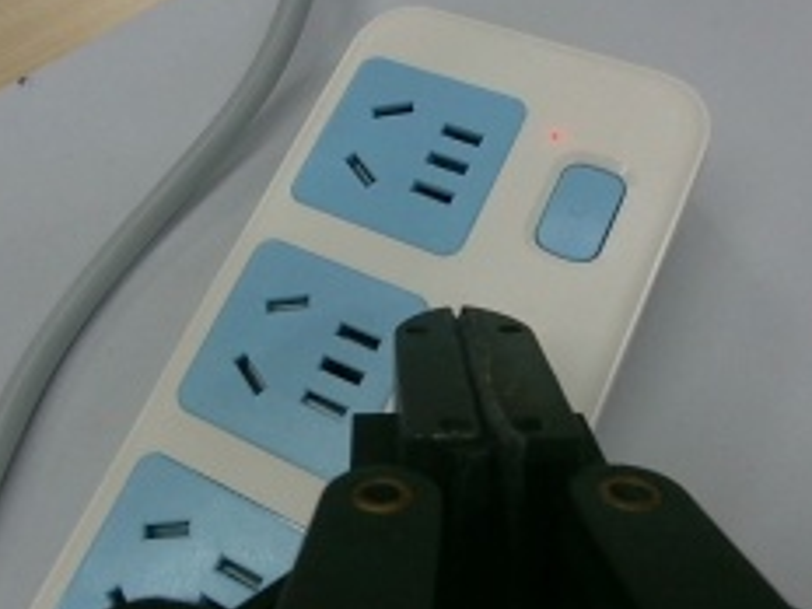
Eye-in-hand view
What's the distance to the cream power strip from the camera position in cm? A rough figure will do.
13 centimetres.

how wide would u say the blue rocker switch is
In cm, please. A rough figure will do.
1 centimetre.

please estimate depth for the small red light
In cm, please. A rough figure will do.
14 centimetres.

